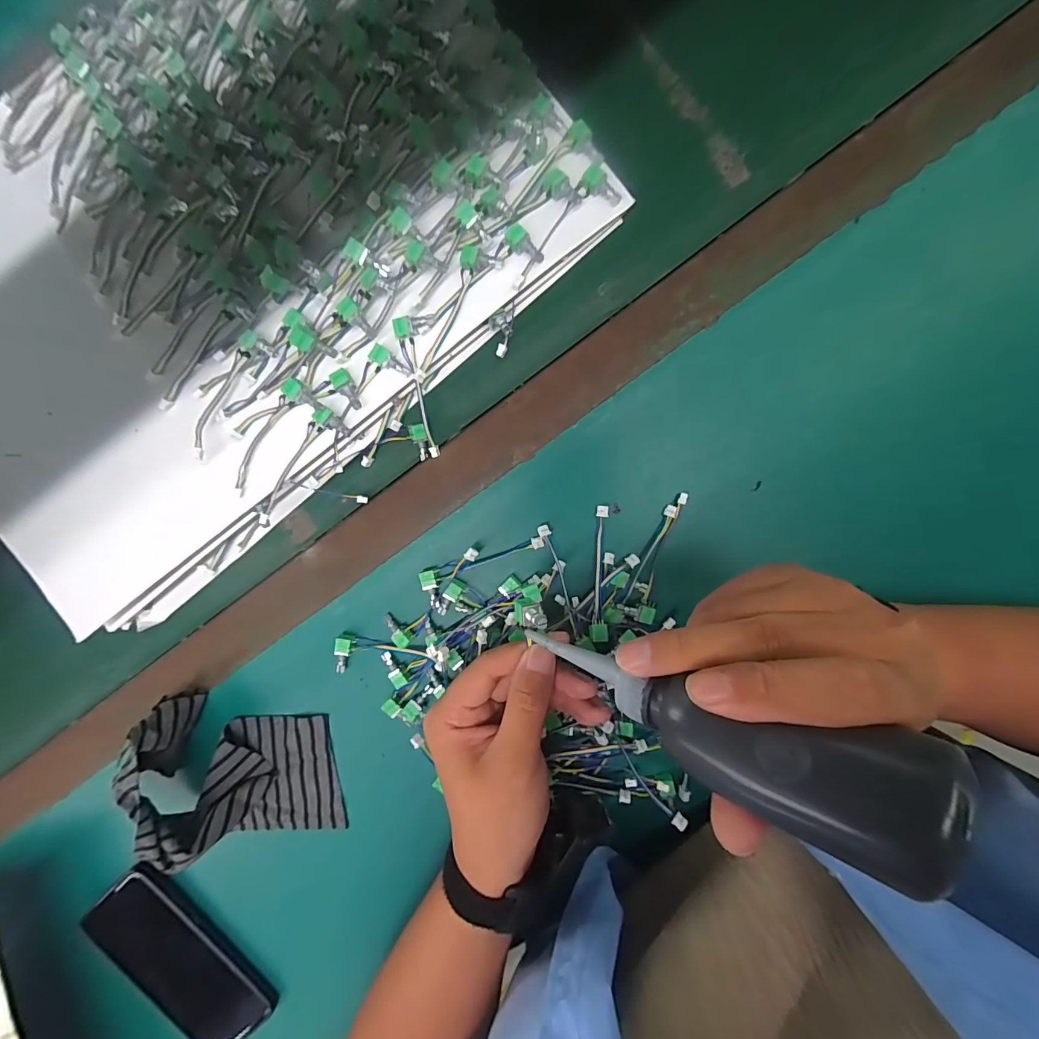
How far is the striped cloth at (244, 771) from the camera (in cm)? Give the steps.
Edges: (113, 785), (341, 785)
Actual span ≈ 16.8 cm
Span in pixels = 341 - 113 = 228 px
Focal length ≈ 450 px
Distance from the camera = focal length · actual span / span in pixels = 450 · 16.8 / 228 = 33.2 cm
